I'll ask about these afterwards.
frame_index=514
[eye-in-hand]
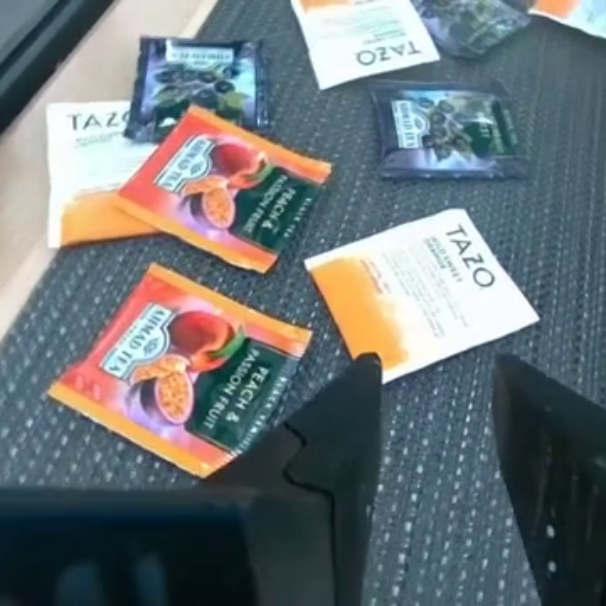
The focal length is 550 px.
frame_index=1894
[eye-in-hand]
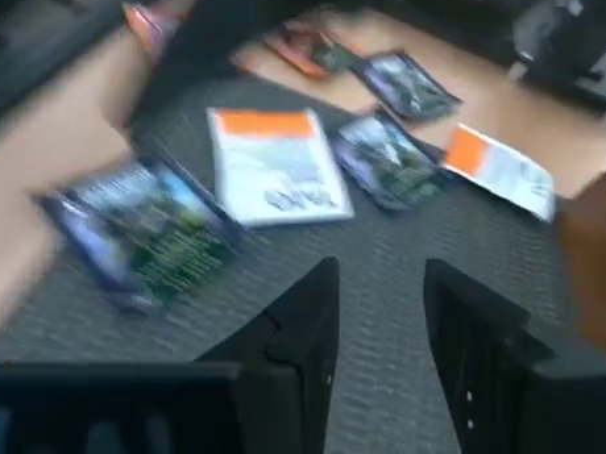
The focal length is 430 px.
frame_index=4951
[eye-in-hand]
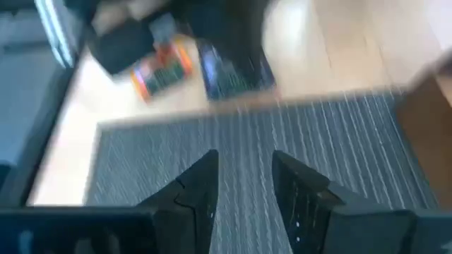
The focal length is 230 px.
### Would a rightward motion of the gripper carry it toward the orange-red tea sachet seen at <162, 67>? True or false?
false

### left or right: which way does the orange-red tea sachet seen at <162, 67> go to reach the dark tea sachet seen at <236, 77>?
right

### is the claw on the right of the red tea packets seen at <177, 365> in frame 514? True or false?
true

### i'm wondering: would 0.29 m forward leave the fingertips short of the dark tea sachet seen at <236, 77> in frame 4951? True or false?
false

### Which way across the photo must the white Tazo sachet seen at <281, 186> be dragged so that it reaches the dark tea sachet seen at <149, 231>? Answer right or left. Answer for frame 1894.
left

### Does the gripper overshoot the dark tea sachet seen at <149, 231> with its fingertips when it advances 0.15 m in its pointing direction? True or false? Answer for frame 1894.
true

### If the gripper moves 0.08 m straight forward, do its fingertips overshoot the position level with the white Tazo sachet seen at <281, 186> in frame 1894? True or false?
false

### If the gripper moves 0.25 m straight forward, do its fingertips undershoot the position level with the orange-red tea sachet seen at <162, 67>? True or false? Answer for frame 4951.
false

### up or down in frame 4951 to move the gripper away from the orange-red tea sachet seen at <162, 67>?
down

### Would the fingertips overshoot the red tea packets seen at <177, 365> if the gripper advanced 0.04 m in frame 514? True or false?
false

